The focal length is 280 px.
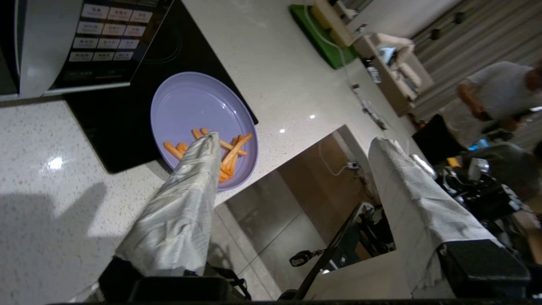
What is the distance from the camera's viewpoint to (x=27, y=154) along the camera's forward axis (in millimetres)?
290

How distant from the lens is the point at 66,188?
299mm

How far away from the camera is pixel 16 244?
0.836ft

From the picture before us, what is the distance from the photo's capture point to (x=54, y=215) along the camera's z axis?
11.11 inches

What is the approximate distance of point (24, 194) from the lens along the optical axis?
0.900 feet

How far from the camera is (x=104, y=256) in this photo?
0.964 ft

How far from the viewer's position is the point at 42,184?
28.7 centimetres

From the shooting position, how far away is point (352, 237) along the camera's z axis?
63.1cm

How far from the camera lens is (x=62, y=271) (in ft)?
0.876
